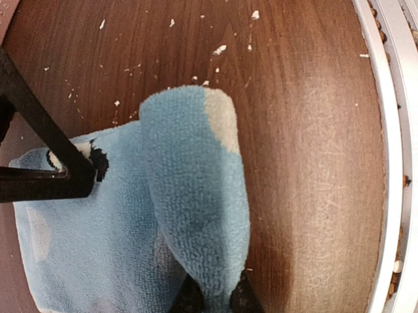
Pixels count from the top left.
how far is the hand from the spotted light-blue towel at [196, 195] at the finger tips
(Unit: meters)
0.047 m
